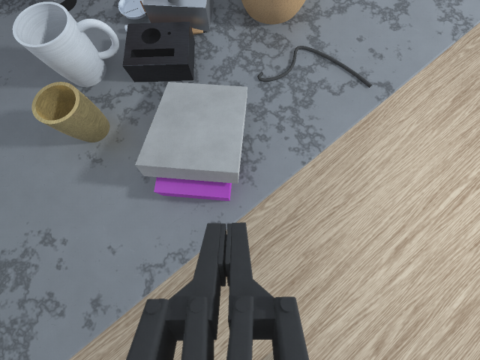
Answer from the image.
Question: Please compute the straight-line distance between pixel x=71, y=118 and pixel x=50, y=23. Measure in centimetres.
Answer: 16.5

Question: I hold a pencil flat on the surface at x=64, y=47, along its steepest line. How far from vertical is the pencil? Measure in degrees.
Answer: 1

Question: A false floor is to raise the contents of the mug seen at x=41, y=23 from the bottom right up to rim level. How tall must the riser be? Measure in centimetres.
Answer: 7.9

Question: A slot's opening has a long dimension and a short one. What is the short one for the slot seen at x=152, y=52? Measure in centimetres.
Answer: 1.4

